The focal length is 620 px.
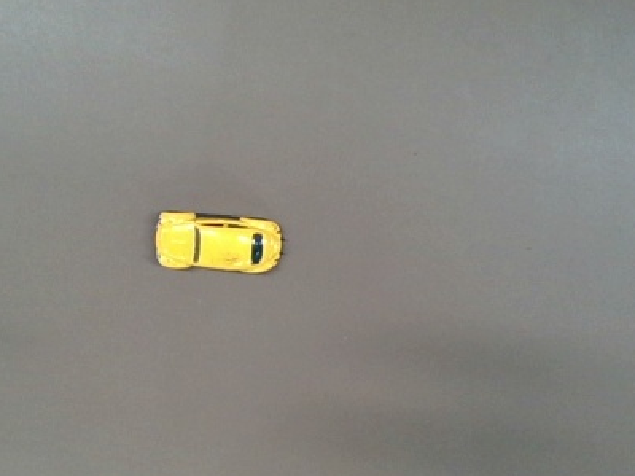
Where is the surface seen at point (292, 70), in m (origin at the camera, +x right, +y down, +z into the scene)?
(-0.022, -0.135, 0.516)

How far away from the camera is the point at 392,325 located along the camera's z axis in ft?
1.808

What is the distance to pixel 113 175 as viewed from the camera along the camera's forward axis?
1.697ft

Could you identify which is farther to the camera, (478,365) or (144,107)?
(478,365)

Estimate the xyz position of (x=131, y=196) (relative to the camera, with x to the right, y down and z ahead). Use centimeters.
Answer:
(-16.0, -3.5, 52.0)

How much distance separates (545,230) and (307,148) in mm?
214

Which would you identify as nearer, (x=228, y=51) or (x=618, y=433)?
(x=228, y=51)

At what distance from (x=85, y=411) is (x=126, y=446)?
0.051 metres

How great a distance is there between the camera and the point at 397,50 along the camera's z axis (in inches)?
20.45

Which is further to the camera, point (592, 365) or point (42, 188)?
point (592, 365)

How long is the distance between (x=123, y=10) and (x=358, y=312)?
319 millimetres

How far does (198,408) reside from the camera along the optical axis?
1.803 feet

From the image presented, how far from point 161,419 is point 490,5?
0.450 metres

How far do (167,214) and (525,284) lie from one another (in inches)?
12.37

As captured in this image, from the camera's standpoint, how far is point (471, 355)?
55.9 centimetres

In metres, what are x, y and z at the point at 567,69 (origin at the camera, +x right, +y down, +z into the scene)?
(0.200, -0.135, 0.531)

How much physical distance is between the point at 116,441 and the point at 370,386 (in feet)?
0.794

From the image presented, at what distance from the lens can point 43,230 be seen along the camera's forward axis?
518 mm

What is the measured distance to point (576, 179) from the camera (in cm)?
54.4

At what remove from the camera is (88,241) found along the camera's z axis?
0.523 metres

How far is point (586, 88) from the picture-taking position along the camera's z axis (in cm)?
53.4
